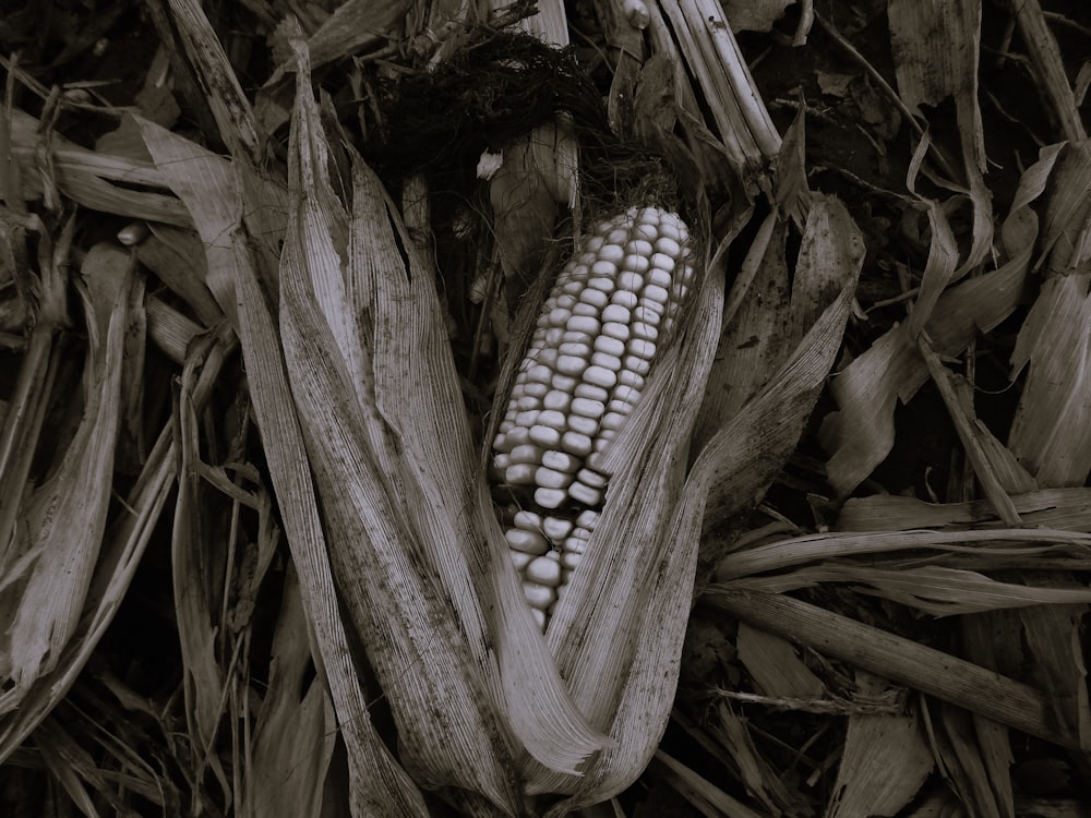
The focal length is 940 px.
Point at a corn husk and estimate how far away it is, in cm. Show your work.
Pixel: (944, 333)
Endpoints: (826, 467), (1058, 146)
Size in pixels = sqrt((1058 - 826)**2 + (467 - 146)**2) = 396 px
Physical size ~ 13.9 cm
Distance from the camera = focal length * physical size / size in pixels = 940 * 13.9 / 396 = 33.0 cm
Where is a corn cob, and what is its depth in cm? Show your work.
Pixel: (584, 391)
Endpoints: (535, 616), (646, 207)
Size in pixels = sqrt((646 - 535)**2 + (616 - 207)**2) = 424 px
Physical size ~ 13.3 cm
Distance from the camera = focal length * physical size / size in pixels = 940 * 13.3 / 424 = 29.5 cm
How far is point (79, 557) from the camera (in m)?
0.30
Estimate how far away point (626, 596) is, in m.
0.28
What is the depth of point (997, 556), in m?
0.31
